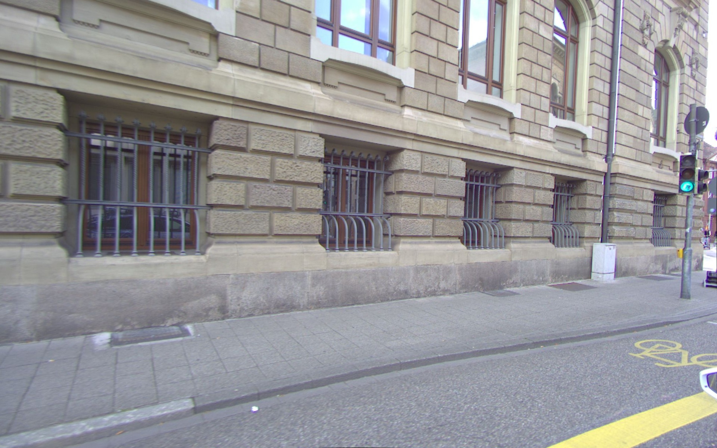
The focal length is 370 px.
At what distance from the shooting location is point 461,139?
7436 mm

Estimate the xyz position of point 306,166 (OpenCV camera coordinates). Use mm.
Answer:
(-845, -892, 5686)

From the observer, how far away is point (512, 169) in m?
8.46

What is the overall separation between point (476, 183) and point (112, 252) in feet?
23.1

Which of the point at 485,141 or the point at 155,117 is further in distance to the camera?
the point at 485,141

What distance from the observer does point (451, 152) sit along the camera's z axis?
24.4 ft

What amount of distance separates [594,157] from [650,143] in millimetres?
3463

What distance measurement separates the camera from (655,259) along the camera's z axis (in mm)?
12424

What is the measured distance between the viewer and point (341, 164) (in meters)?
6.47

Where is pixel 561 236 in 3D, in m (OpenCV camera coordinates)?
(5.82, 0.29, 10.71)

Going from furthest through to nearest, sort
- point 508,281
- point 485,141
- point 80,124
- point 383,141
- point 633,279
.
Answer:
1. point 633,279
2. point 508,281
3. point 485,141
4. point 383,141
5. point 80,124

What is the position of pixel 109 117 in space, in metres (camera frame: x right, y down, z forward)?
(-3.30, -1.37, 4.82)

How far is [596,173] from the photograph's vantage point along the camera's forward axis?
10623 millimetres

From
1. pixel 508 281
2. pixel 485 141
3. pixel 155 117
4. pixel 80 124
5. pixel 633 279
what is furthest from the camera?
pixel 633 279

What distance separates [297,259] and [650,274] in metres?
11.2

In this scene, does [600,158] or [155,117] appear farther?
[600,158]

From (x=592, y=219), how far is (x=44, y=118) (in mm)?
12067

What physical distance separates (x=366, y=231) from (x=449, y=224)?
1673 mm

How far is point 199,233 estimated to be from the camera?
5.43 metres

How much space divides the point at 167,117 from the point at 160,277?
7.18 ft

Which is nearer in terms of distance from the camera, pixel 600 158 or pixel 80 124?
pixel 80 124

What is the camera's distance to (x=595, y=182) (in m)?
10.6

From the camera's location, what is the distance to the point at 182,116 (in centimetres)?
521
